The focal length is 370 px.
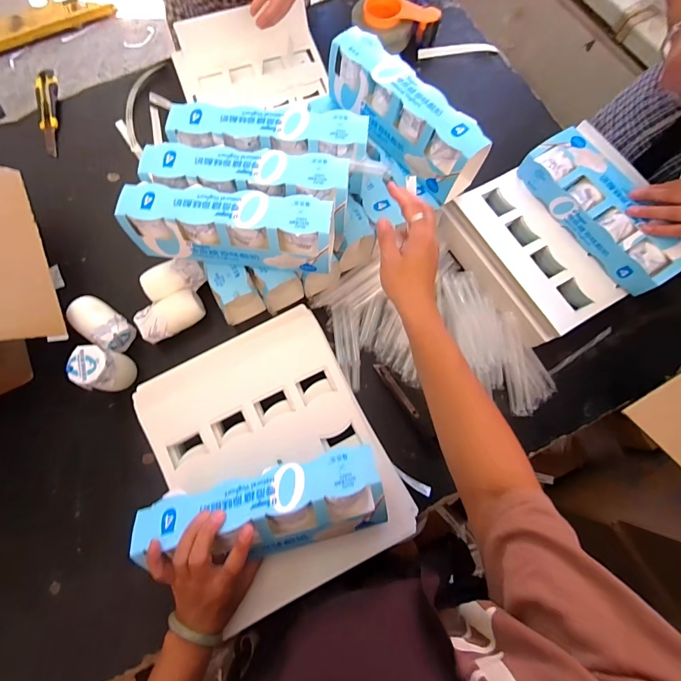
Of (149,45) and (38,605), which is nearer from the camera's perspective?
(38,605)

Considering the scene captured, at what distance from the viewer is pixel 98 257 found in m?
0.623

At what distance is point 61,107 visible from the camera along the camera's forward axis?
0.678 m

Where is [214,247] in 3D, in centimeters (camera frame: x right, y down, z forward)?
(-16.9, -12.5, 47.7)

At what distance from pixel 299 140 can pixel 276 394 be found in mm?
347

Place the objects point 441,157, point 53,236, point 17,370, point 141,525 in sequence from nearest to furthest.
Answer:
point 141,525
point 441,157
point 17,370
point 53,236

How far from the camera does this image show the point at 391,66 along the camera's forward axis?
0.483 meters

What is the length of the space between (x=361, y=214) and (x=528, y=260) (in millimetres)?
283

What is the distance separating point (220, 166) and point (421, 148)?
0.906 feet

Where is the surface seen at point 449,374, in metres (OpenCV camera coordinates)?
(0.115, 0.035, 0.401)

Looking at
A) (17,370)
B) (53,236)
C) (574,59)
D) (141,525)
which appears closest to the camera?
(141,525)

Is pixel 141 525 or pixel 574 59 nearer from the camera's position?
pixel 141 525

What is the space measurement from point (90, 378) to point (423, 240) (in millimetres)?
466

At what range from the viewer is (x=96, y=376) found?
490 millimetres

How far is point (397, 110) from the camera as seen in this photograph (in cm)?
49.5

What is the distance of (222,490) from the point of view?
42.1 centimetres

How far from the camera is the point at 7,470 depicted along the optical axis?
1.758 feet

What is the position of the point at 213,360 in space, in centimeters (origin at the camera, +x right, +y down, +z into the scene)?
(-18.4, 2.7, 52.6)

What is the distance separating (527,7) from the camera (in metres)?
0.936

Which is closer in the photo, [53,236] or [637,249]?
[637,249]

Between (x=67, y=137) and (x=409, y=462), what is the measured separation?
0.867 m

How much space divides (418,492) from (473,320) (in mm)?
267

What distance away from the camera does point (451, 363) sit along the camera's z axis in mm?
398
